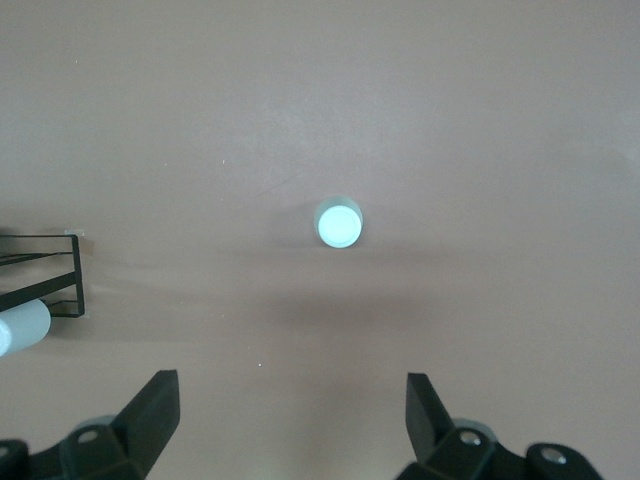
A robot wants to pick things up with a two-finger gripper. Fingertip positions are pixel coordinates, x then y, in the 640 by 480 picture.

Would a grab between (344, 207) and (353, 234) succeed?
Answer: No

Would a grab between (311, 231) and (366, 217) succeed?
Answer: Yes

